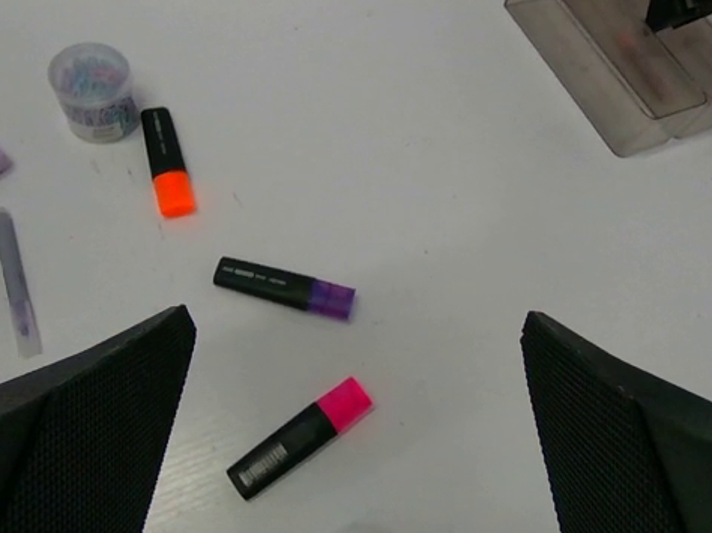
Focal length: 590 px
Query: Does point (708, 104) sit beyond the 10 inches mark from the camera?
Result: Yes.
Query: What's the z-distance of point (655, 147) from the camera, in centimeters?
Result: 58.2 centimeters.
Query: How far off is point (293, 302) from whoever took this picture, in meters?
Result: 0.440 meters.
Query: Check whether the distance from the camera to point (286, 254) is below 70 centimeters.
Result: Yes.
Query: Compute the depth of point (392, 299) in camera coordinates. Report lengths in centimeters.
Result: 46.5 centimeters.
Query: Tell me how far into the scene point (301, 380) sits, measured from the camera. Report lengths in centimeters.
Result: 42.7 centimeters.
